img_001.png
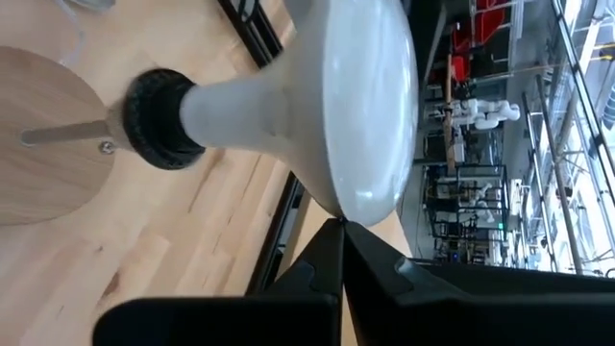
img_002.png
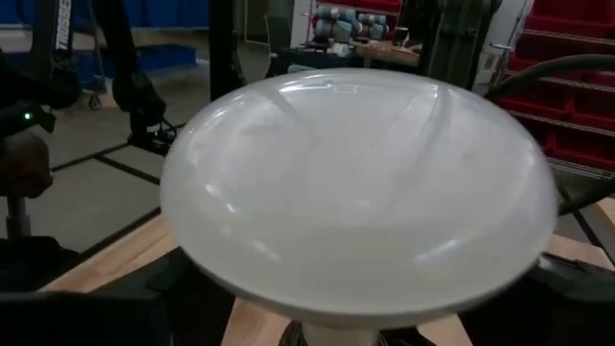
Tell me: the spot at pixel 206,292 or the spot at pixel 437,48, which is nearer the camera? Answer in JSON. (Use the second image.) {"answer": "spot at pixel 206,292"}
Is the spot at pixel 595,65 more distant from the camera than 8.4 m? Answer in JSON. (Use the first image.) {"answer": false}
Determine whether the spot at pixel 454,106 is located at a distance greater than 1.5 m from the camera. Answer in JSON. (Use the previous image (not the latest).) {"answer": true}
